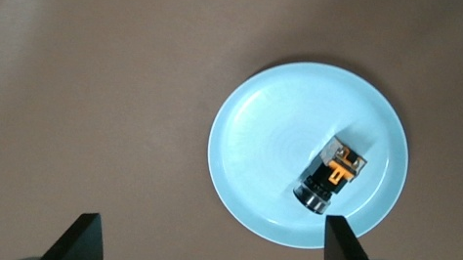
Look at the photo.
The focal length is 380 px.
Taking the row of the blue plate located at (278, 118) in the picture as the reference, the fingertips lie below it.
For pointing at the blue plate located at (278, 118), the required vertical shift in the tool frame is up.
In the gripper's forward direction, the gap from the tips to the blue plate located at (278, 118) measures 20.0 cm.
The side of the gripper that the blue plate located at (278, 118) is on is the right.
